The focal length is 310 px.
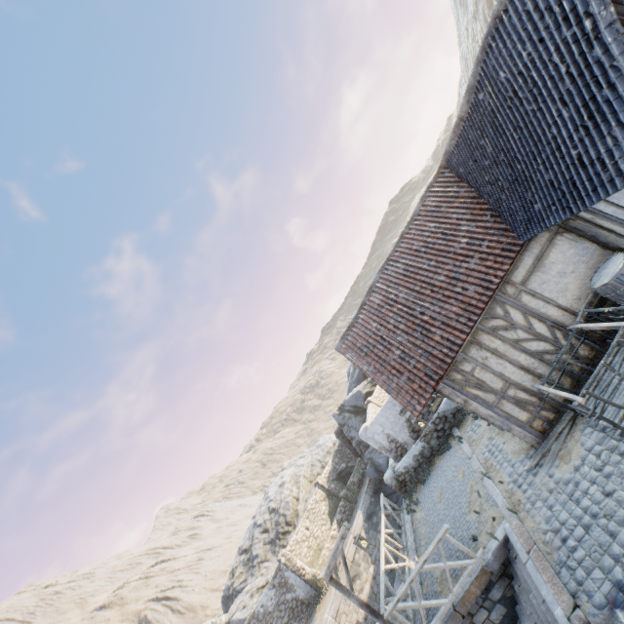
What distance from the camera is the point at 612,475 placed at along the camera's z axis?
581 cm

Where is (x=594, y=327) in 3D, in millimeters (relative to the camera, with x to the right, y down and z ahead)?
(6149, 329, 6797)

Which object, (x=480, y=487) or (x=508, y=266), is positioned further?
(x=480, y=487)

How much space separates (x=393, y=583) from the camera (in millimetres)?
18031

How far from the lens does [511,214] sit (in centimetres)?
801

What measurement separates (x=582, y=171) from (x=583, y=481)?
235 inches

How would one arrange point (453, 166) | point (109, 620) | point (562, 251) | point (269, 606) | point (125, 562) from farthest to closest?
point (125, 562), point (109, 620), point (269, 606), point (453, 166), point (562, 251)

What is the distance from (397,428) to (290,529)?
60.7 feet

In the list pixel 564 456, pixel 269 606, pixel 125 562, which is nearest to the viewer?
pixel 564 456

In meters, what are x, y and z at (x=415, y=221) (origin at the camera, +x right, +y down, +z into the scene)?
(3.79, -3.29, 11.40)

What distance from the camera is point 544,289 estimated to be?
8.00 meters

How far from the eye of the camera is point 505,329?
815cm

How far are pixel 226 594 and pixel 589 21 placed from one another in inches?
1530

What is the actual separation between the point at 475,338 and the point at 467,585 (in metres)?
6.13

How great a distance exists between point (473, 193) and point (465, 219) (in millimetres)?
945

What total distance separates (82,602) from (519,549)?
3457 inches

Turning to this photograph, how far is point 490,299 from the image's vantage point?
8227 millimetres

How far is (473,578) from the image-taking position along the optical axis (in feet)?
25.2

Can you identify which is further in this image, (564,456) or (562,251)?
(562,251)

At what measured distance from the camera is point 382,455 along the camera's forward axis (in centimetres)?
2195

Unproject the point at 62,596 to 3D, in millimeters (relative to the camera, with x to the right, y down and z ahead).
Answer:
(-50626, 57759, 63406)

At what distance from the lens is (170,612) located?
43.9 meters

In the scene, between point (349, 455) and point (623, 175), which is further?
point (349, 455)
